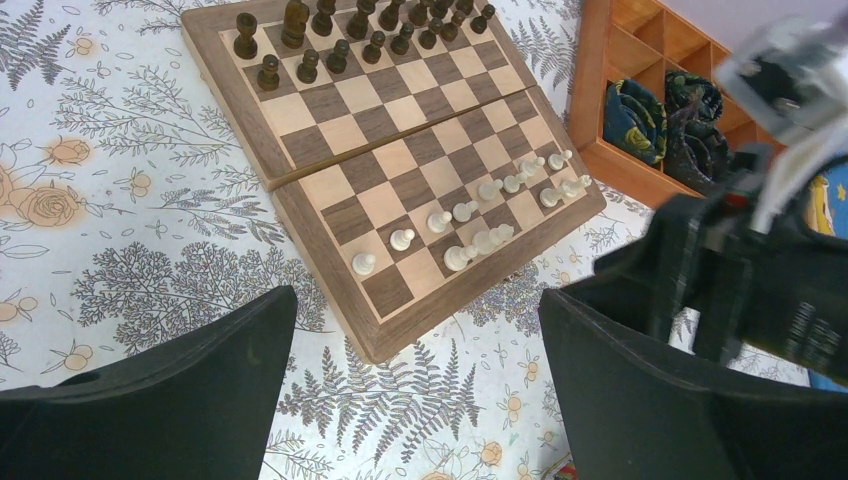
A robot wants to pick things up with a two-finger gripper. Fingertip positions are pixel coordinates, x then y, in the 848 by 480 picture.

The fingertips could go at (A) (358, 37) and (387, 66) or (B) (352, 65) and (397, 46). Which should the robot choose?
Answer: A

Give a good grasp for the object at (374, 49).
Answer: [[354, 41], [392, 62]]

